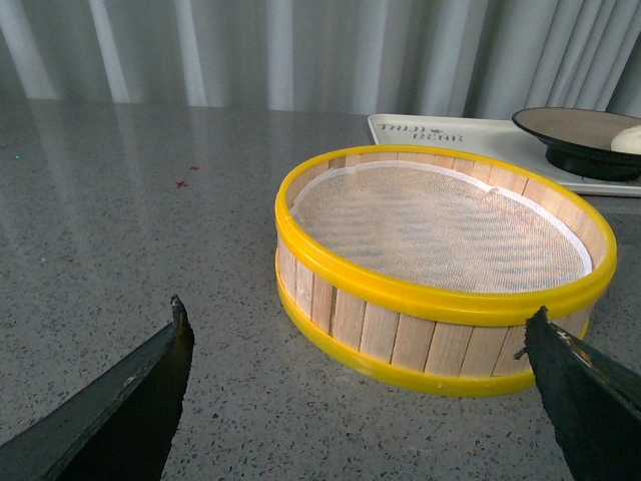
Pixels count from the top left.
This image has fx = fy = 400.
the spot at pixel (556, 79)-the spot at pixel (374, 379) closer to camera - the spot at pixel (374, 379)
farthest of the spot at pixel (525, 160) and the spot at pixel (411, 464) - the spot at pixel (525, 160)
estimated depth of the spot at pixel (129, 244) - 326 mm
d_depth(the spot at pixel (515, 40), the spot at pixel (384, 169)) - 282 mm
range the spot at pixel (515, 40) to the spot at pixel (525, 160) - 239 mm
